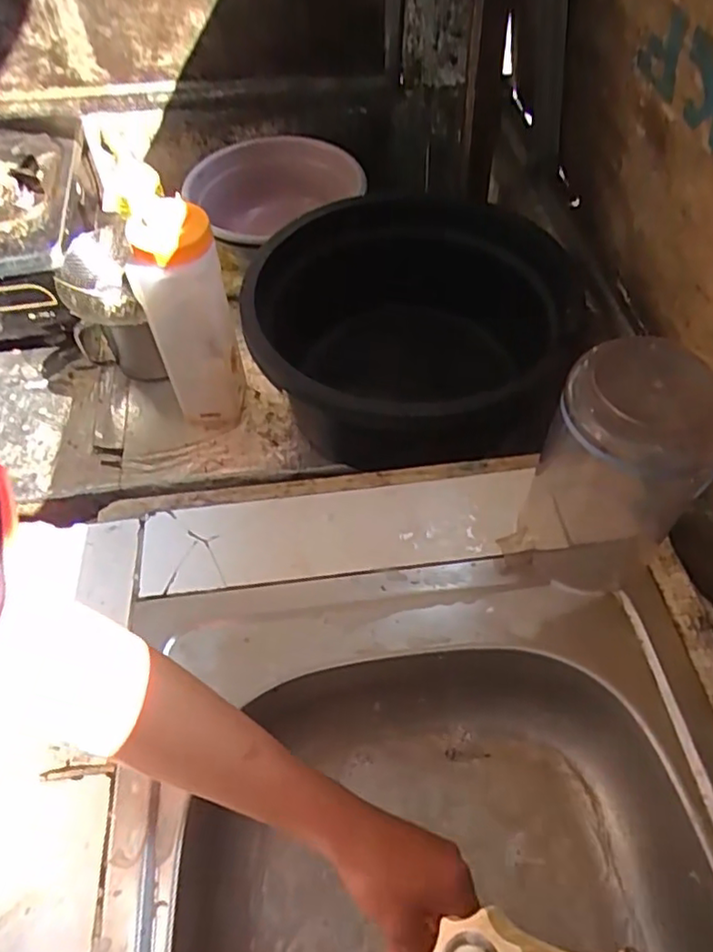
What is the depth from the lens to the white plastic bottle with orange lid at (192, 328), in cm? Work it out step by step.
Opposite edges: (185, 202), (239, 419)
Physical size parallel to the image plane ≈ 29.6 cm
Size in the image = √((239 - 185)² + (419 - 202)²) = 224 px
Focal length ≈ 630 px
Depth = focal length · physical size / size in the image = 630 · 29.6 / 224 = 83.2 cm
